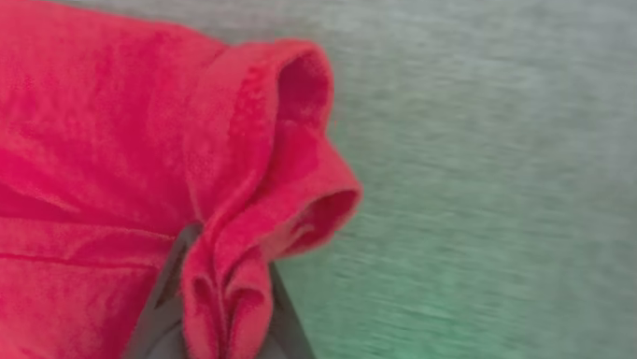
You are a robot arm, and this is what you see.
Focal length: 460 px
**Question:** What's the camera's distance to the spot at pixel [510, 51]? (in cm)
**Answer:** 9.9 cm

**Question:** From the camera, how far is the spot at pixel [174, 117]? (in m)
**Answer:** 0.087 m

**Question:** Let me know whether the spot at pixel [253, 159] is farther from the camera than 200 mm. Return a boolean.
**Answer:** False

